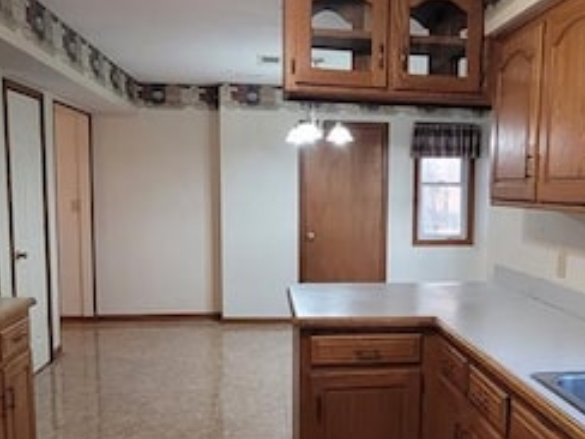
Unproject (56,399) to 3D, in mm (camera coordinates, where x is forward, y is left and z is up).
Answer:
(4237, 1477, -1155)

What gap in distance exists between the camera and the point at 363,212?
6012 millimetres

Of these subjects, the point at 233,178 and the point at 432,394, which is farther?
the point at 233,178

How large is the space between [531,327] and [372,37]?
132cm

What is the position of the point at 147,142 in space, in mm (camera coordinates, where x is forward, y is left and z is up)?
(6300, 1321, 708)

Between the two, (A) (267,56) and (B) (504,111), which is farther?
(A) (267,56)

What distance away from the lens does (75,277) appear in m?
6.32

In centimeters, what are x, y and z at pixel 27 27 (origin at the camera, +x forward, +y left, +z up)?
(339, 127, 93)

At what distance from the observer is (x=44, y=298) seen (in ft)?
16.0

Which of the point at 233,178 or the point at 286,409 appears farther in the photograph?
the point at 233,178

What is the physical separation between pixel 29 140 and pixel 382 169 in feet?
9.61

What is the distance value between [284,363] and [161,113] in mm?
2752

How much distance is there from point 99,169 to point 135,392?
2.65 metres

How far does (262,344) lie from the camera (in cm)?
547

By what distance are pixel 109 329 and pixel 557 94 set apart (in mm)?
4997

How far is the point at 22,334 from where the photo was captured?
9.57 feet

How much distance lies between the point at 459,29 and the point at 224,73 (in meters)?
3.12

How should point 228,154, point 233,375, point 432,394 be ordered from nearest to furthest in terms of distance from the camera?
point 432,394 < point 233,375 < point 228,154

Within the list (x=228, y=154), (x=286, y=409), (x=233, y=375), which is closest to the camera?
(x=286, y=409)

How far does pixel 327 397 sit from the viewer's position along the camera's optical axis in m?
2.51

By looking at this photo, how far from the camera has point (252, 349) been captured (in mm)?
5318

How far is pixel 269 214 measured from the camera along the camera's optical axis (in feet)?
20.0

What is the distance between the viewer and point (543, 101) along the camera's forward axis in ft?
7.12
